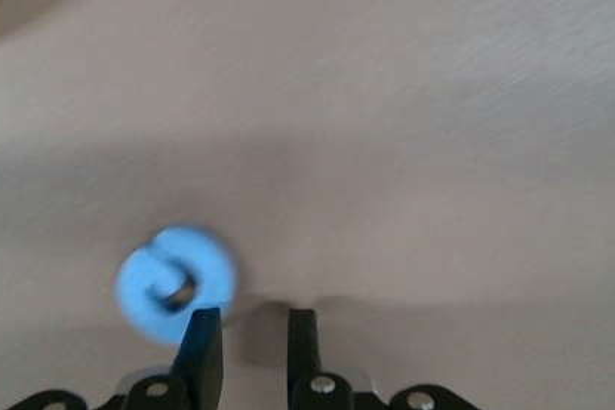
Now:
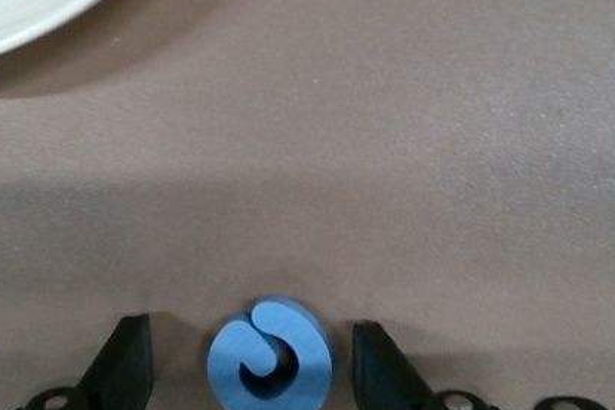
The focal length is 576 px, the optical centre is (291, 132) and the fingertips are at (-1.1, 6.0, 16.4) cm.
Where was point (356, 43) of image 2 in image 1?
out of view
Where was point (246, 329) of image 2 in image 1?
[148, 255]
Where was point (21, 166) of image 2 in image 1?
out of view
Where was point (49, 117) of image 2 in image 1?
out of view
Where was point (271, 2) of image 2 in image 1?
out of view
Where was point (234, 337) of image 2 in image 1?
[140, 264]
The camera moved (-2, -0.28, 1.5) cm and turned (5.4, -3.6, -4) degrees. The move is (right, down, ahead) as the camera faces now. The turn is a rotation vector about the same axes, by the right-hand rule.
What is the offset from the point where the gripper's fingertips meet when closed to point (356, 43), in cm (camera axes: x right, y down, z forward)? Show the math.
In image 1: out of view, so can't triangulate
Estimated depth ≈ 15.8 cm
Right of the camera = (x − centre x) × depth / focal length = (356 − 291) × 15.8 / 576 = 1.8 cm
Down from the camera = (y − centre y) × depth / focal length = (43 − 132) × 15.8 / 576 = -2.4 cm
Offset = (right, down, depth) − fingertips = (1.8, -2.4, 15.8) − (-1.1, 6.0, 16.4) = (2.9, -8.4, -0.6) cm
Would closing now pinch that exact spot? no
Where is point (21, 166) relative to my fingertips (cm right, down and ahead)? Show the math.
In image 1: out of view, so can't triangulate
Estimated depth ≈ 16.5 cm
Right of the camera = (x − centre x) × depth / focal length = (21 − 291) × 16.5 / 576 = -7.7 cm
Down from the camera = (y − centre y) × depth / focal length = (166 − 132) × 16.5 / 576 = 1.0 cm
Offset = (right, down, depth) − fingertips = (-7.7, 1.0, 16.5) − (-1.1, 6.0, 16.4) = (-6.6, -5.0, 0.1) cm
Would closing now pinch that exact spot? no
